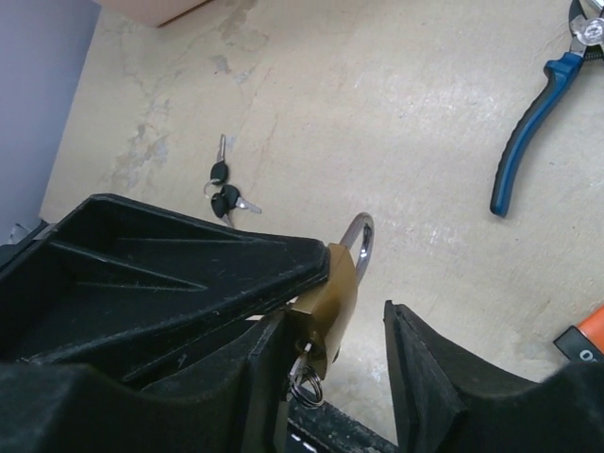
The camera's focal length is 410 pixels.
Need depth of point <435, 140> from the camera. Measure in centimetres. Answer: Roughly 30.5 cm
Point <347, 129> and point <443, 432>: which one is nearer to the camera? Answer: Point <443, 432>
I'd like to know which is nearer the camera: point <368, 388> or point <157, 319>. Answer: Point <157, 319>
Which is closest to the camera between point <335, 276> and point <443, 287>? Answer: Point <335, 276>
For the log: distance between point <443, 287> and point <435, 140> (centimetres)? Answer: Roughly 11.1 cm
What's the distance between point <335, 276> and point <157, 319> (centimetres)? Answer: Roughly 5.3 cm
